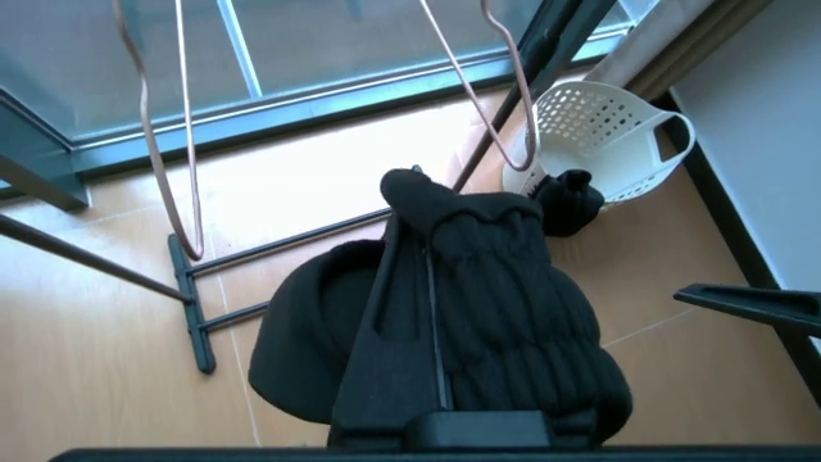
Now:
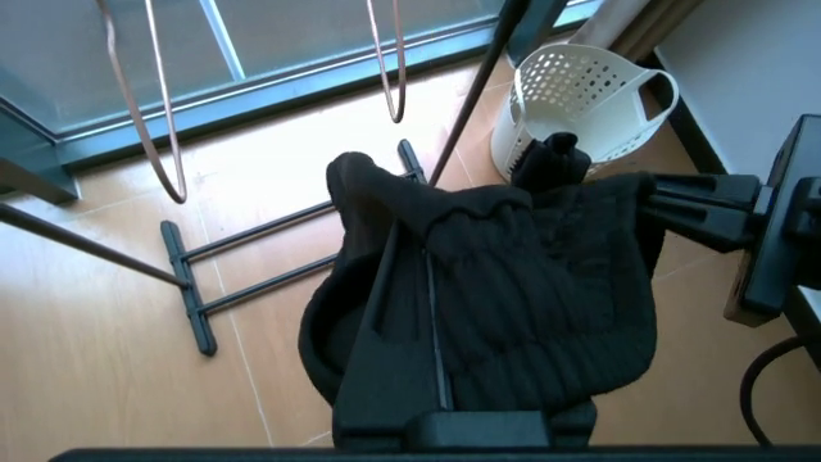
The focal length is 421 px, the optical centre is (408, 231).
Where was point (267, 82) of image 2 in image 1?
[284, 101]
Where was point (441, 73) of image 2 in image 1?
[457, 101]
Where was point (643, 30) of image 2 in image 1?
[661, 69]
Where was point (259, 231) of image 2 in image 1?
[267, 249]
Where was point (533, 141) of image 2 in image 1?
[546, 177]
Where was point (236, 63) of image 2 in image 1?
[254, 81]
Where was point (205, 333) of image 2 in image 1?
[205, 350]
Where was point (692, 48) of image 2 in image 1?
[707, 90]
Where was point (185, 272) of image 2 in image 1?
[189, 287]
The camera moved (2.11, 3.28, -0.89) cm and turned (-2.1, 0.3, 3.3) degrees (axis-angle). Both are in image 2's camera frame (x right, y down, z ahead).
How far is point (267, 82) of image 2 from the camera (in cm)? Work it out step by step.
Match in image 1: (284, 101)
Lens distortion: small
With the camera's turn undone = (284, 101) rotated by (2.1, -0.3, -3.3) degrees = (272, 91)
Parallax in y = 91 - 82 = 9 px, too small to triangulate
Estimated depth ≈ 133.9 cm
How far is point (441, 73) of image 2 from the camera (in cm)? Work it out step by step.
Match in image 1: (457, 101)
Lens distortion: small
With the camera's turn undone = (457, 101) rotated by (2.1, -0.3, -3.3) degrees = (447, 81)
Parallax in y = 81 - 73 = 8 px, too small to triangulate
Estimated depth ≈ 150.8 cm
